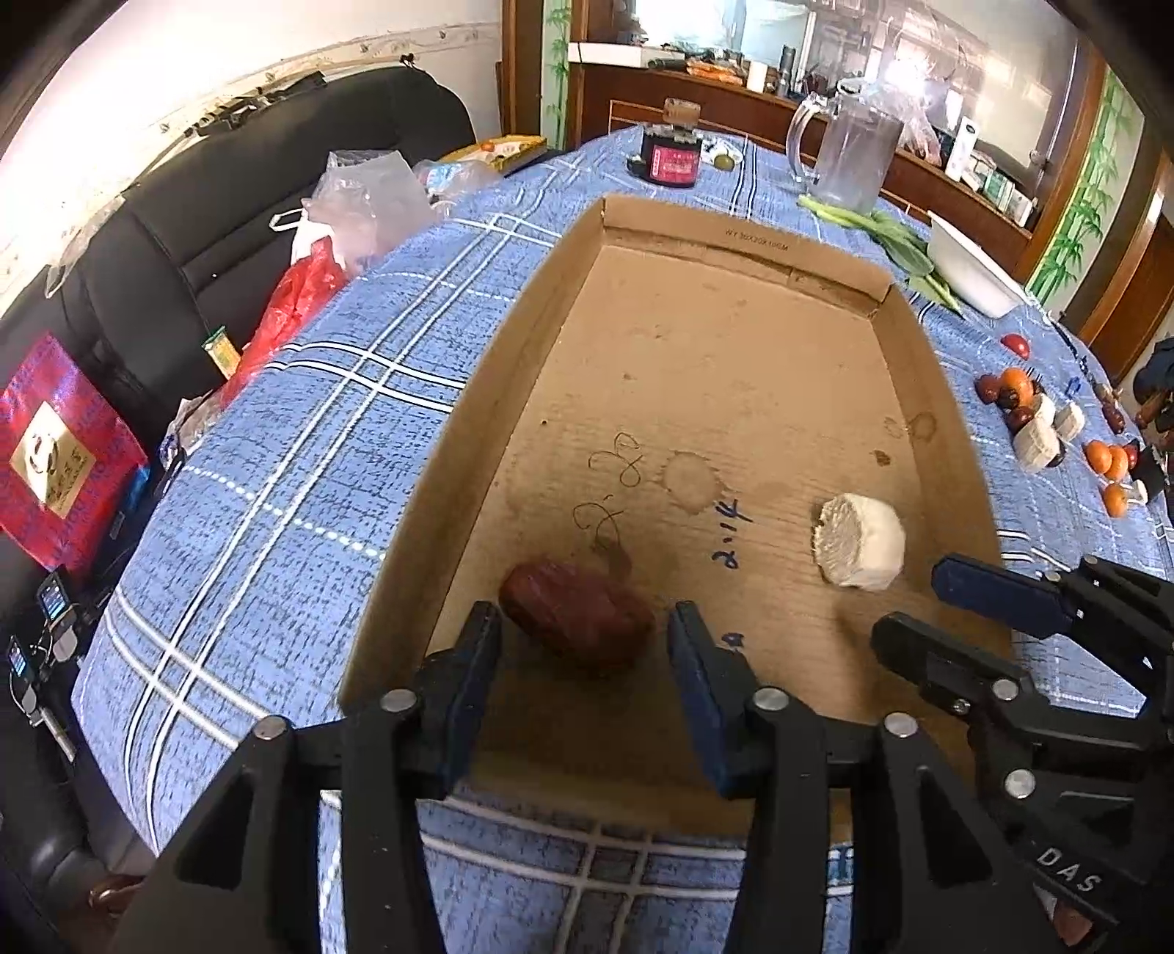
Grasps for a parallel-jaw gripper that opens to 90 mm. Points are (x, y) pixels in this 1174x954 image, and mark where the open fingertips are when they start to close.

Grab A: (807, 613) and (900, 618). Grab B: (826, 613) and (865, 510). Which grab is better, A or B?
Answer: B

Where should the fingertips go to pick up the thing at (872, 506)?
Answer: [[780, 477], [914, 622]]

